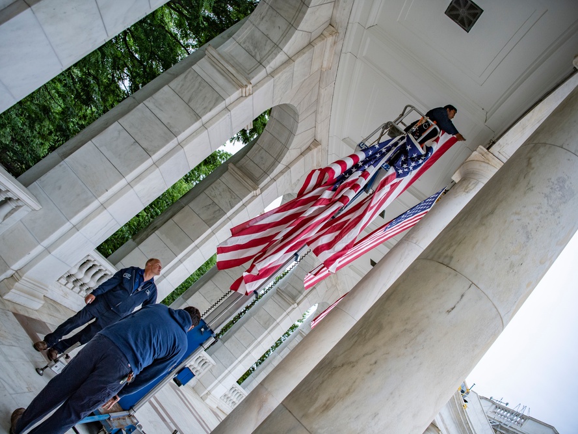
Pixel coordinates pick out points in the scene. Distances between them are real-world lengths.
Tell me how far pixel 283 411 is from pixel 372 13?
9.01 m

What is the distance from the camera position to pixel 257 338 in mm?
17189

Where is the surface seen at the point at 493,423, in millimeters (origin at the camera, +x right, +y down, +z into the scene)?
(9973, 10064, 22679)

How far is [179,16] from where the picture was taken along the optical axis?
14.2 metres

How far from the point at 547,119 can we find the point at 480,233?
1563 millimetres

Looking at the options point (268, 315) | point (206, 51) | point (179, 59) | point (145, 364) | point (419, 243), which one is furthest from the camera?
point (268, 315)

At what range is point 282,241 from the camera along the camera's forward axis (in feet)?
20.6

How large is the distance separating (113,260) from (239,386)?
347 inches

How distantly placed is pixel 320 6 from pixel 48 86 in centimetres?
848

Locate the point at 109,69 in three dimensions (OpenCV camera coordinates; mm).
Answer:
(-5343, -4396, 13887)

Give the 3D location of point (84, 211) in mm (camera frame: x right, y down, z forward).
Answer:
(-3448, -88, 7878)

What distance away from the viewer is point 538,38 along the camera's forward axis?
8.16 meters

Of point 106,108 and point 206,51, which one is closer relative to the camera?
point 206,51

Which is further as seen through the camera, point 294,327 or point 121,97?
point 294,327

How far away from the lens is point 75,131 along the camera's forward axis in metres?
14.4

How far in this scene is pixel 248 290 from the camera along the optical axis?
603 centimetres

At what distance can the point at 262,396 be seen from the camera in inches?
256

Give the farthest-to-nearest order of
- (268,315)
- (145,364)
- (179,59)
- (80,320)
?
(268,315) → (179,59) → (80,320) → (145,364)

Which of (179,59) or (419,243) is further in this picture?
(179,59)

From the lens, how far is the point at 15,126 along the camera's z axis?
468 inches

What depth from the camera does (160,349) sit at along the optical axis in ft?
14.8

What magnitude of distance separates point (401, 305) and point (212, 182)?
10.0m

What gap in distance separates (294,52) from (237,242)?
18.0ft
